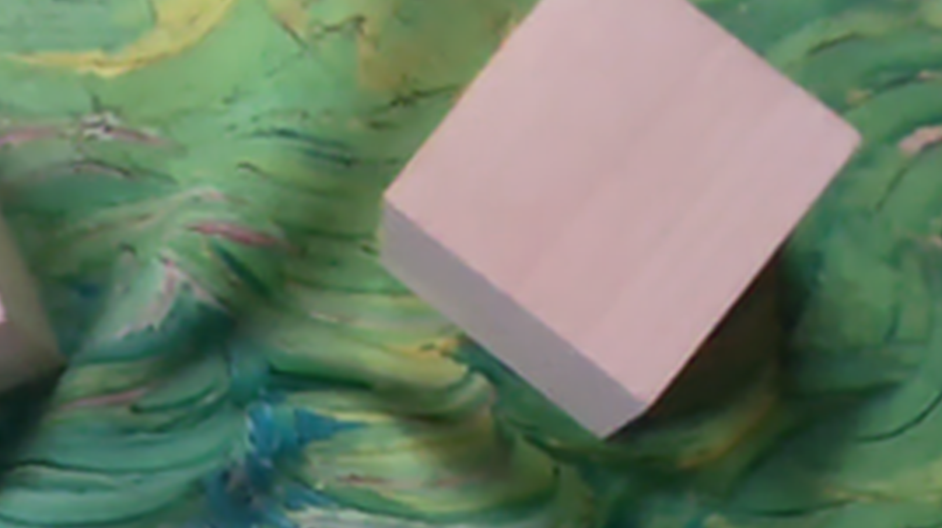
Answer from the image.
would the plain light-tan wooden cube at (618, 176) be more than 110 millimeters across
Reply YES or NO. NO
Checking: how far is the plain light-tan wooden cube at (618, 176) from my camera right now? 10.7 inches
